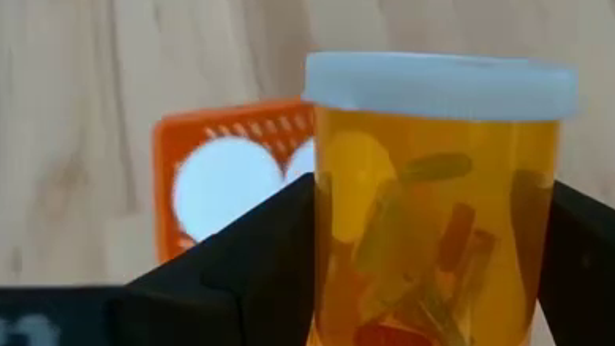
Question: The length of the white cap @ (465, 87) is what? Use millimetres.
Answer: About 42 mm.

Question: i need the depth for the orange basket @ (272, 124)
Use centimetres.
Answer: Maybe 22.8 cm.

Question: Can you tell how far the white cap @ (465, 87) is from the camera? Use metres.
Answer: It's roughly 0.071 m from the lens.

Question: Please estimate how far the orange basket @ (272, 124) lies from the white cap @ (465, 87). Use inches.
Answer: Roughly 6.6 in.

